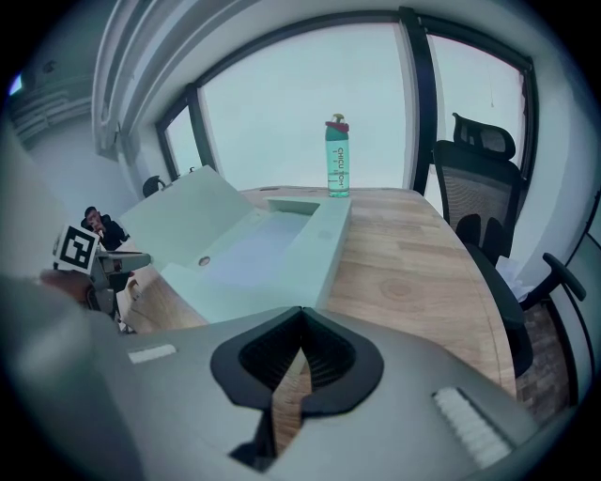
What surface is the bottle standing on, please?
A light wooden table
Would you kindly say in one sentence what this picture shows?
It is a wide-angle view from a gripper facing a table with an open pale box and a bottle, in a room with large windows and an office chair.
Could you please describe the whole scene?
A gripper with black fingers points towards a wooden table holding an open pale box and a teal bottle with a reddish lid. Large bright windows with dark frames are behind the table, and a black office chair stands on the right. On the left, a person sits in the background near a black-and-white square marker.
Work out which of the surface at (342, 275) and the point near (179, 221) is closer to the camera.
surface at (342, 275)
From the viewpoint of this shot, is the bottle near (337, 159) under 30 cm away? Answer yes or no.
No.
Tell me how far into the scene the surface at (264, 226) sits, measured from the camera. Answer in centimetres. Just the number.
34.1
